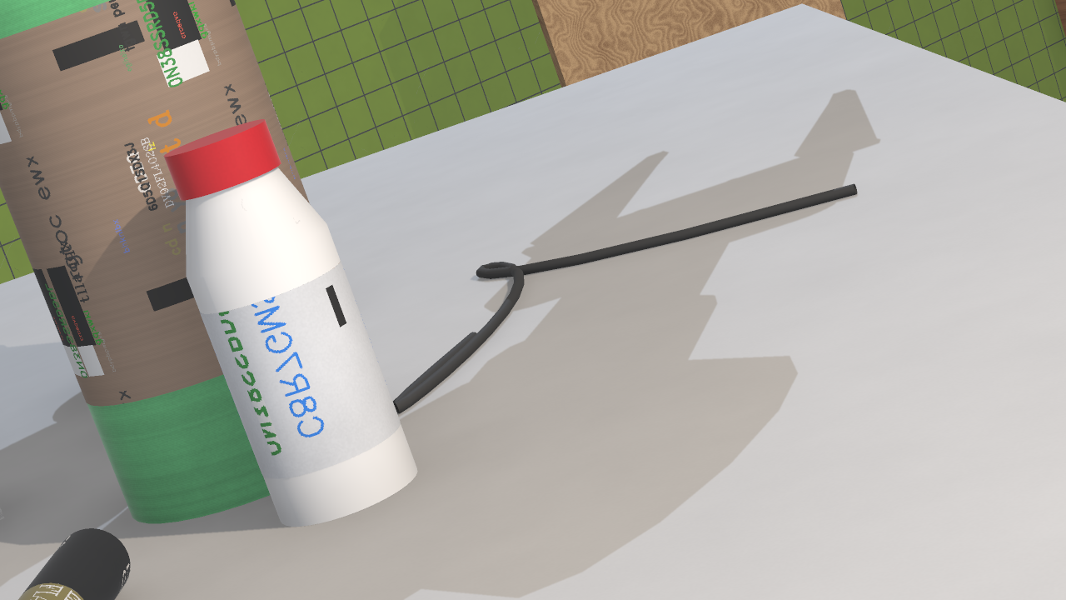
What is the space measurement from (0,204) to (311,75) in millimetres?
576

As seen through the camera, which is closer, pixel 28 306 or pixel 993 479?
pixel 993 479

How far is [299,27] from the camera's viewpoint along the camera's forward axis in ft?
11.751

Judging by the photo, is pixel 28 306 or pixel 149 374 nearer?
pixel 149 374

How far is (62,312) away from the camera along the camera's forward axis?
673 mm

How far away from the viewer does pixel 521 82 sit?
3.827m

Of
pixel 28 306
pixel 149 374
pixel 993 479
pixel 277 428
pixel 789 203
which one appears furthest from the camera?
pixel 28 306

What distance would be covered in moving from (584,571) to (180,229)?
0.205 m

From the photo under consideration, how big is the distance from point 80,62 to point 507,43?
319.5 cm

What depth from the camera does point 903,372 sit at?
57.0 cm

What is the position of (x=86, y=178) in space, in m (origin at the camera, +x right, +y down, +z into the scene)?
(-0.132, -0.036, 0.648)

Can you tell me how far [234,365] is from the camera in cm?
61.5

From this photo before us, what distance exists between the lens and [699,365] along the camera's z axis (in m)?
0.645

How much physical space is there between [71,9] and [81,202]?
0.186ft

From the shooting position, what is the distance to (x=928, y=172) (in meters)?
0.793

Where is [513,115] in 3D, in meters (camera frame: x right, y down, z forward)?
(-0.012, -0.114, 1.363)

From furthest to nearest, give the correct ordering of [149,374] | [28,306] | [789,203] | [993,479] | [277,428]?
[28,306], [789,203], [149,374], [277,428], [993,479]

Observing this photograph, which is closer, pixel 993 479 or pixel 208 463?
pixel 993 479

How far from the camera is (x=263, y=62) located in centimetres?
354.3

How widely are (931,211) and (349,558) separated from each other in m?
0.258

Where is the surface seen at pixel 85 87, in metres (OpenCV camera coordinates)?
(-0.131, -0.062, 0.642)

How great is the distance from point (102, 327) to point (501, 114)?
743mm

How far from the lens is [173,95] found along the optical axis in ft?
2.130
